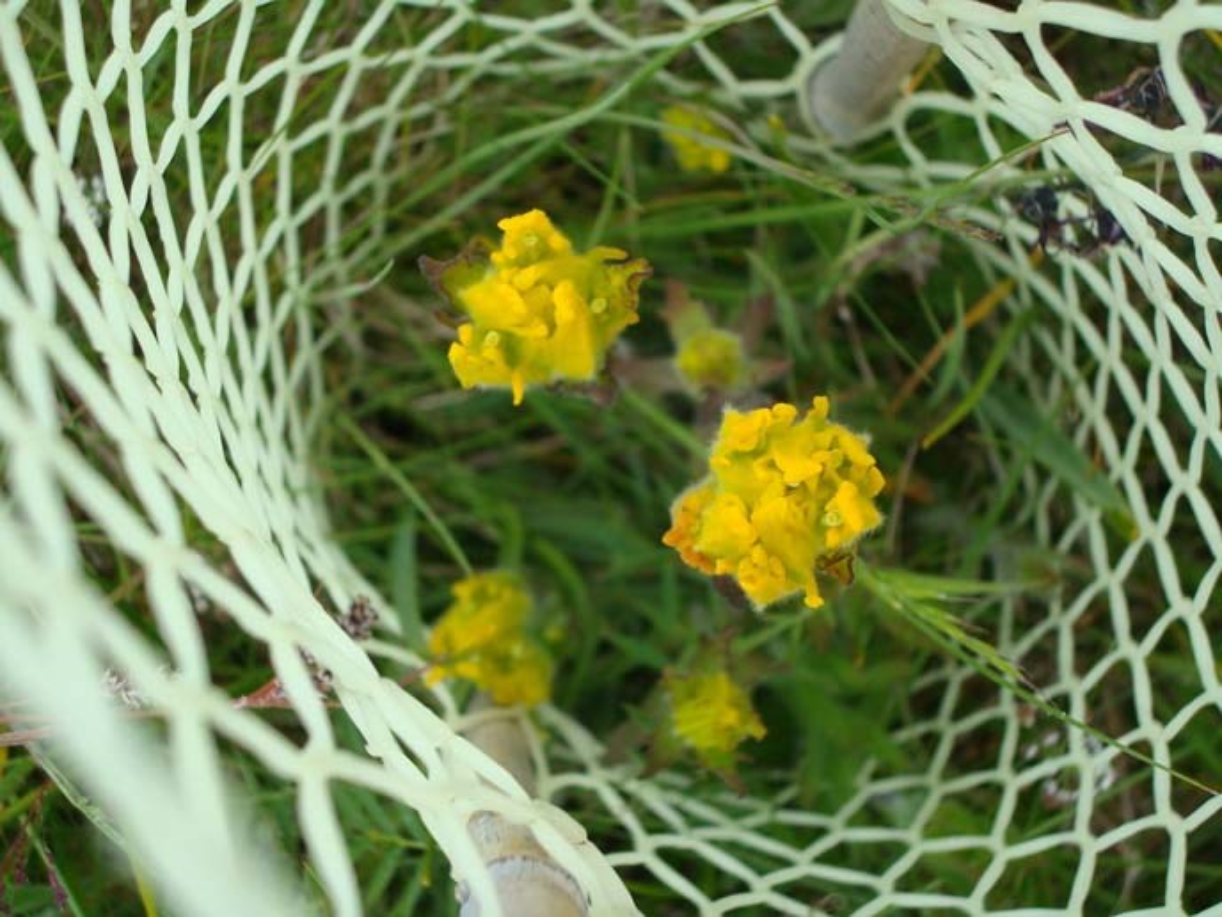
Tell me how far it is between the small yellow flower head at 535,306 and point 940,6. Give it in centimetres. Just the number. 8.2
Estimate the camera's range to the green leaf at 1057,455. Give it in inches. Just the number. 16.0
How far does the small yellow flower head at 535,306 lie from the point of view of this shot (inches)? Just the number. 13.1
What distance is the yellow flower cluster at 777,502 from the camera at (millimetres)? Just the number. 319
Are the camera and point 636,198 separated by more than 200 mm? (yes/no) Yes.
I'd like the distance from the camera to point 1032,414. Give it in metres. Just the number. 0.419
